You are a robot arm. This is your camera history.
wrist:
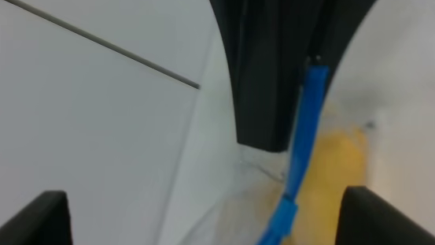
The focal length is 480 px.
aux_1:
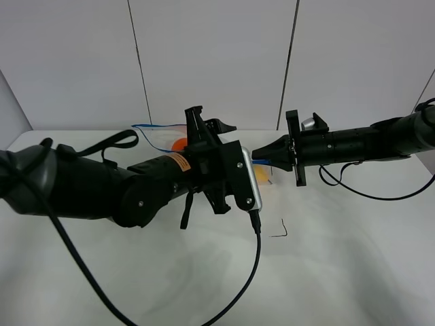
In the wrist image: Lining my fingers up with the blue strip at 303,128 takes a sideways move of 3.5 cm to the right.
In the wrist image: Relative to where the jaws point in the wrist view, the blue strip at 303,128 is 0.5 cm up.
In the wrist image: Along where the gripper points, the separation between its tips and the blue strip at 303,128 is 4.6 cm.
